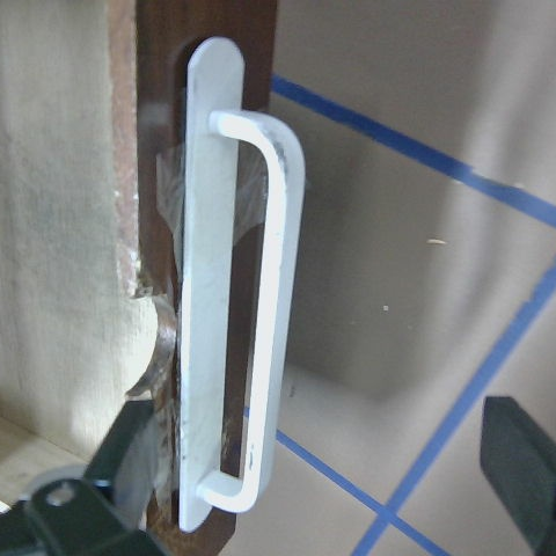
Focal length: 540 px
Query: I'm about to grab the handle at 218,122. How wide is it? Say it as you would aloud.
Result: thirty-seven millimetres
Query: Depth of the handle at 218,122 from the viewer? Say it as you would aloud.
Result: one hundred sixty-nine millimetres
